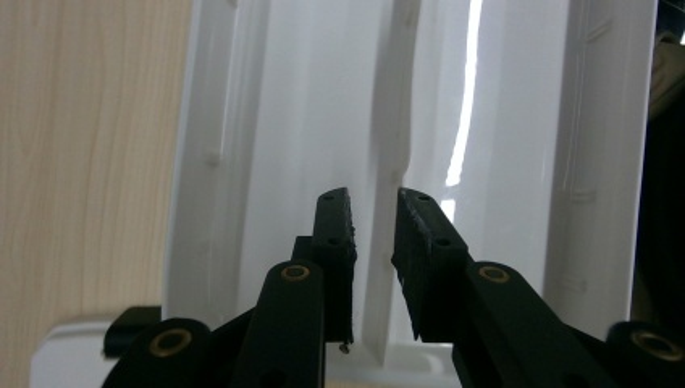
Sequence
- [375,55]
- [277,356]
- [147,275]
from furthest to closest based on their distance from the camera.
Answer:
[147,275] > [375,55] > [277,356]

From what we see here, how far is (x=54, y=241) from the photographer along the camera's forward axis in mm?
272

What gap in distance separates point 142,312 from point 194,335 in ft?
0.81

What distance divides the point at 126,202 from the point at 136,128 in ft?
0.19

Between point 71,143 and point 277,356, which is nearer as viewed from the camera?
point 277,356

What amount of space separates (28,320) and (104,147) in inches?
5.80

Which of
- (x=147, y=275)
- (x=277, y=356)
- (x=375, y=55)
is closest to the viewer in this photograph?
(x=277, y=356)

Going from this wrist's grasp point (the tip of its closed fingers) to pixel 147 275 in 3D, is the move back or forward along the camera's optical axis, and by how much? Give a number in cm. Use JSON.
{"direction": "forward", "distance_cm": 15.7}

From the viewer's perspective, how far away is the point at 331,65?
0.25m

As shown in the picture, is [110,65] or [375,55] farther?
[110,65]

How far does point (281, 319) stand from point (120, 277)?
0.881 feet

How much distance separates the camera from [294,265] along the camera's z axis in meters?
0.08

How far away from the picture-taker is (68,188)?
27.2 centimetres

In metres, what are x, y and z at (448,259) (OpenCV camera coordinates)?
(0.024, 0.015, 0.077)

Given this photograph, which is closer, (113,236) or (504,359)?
(504,359)

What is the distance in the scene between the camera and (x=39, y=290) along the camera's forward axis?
0.27m

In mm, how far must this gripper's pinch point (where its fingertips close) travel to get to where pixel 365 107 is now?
152

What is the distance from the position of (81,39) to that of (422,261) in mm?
324

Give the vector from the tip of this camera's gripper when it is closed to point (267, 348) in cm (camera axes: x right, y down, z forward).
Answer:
(-2.2, 1.7, -5.9)

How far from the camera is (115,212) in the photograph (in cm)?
27.2

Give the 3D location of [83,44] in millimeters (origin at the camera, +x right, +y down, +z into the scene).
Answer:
(-203, -117, 273)

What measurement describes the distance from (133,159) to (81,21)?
11.6cm

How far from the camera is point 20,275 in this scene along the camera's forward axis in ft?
0.89

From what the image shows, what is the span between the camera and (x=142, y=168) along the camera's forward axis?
27.2cm

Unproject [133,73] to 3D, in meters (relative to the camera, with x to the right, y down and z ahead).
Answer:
(-0.163, -0.094, 0.272)

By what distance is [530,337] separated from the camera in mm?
55

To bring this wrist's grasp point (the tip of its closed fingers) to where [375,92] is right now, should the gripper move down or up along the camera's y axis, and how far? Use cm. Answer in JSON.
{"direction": "up", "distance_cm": 7.8}
